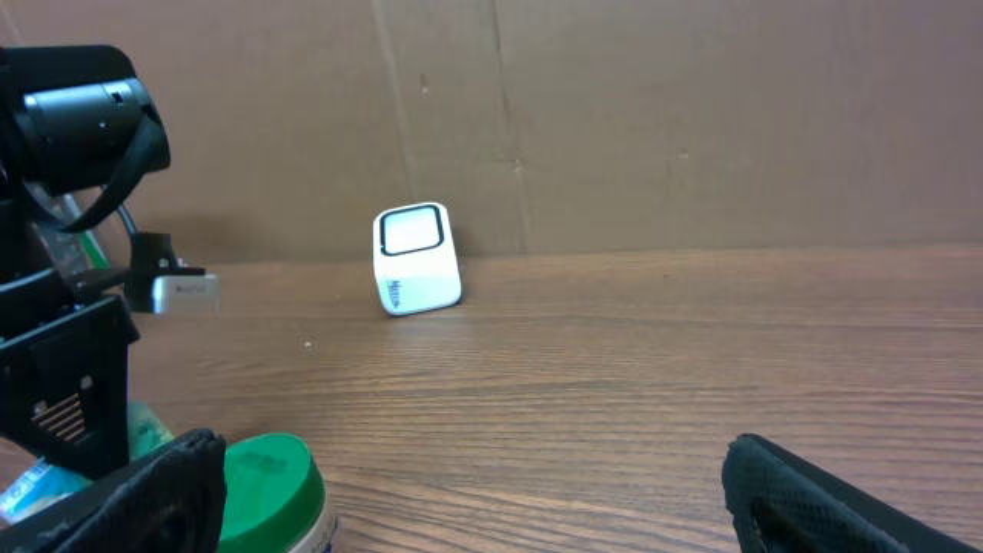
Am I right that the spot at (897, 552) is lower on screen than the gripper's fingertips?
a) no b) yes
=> b
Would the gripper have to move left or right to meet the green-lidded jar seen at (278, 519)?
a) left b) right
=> a
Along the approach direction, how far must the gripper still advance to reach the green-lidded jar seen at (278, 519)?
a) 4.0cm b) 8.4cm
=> b
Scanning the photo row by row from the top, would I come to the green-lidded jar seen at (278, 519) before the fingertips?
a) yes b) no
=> b
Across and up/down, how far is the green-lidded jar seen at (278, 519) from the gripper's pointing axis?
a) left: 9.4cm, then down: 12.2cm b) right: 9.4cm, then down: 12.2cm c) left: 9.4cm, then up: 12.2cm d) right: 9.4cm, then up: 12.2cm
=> a
